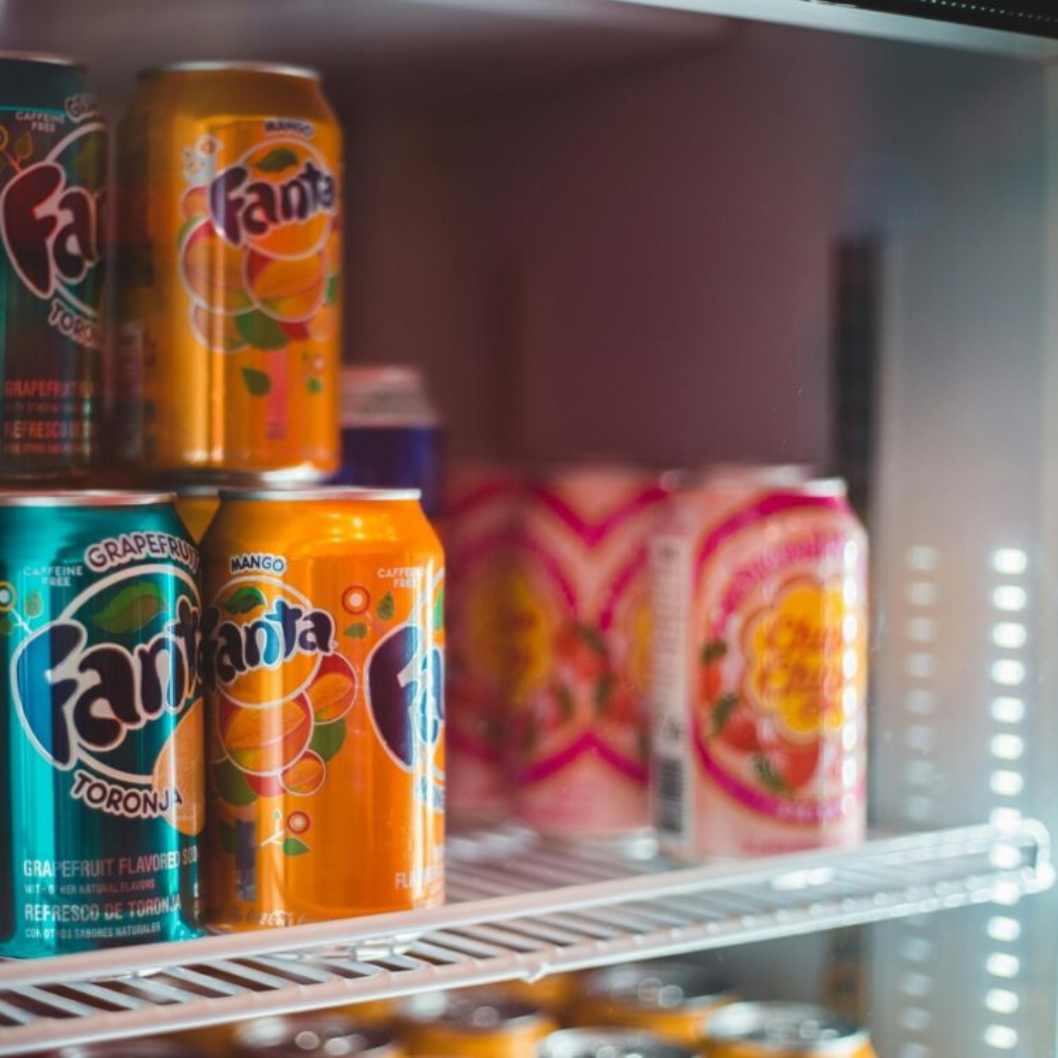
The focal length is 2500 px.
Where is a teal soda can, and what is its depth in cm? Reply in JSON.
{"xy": [75, 723], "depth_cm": 65.9}
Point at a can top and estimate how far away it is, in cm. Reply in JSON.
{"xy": [325, 493], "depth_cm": 69.8}
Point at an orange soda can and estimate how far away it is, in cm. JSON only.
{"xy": [322, 708], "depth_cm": 69.2}
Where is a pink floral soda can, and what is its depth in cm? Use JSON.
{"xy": [759, 669], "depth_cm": 78.0}
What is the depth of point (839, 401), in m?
0.865
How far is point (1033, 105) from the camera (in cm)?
80.6
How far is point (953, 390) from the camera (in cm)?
83.8
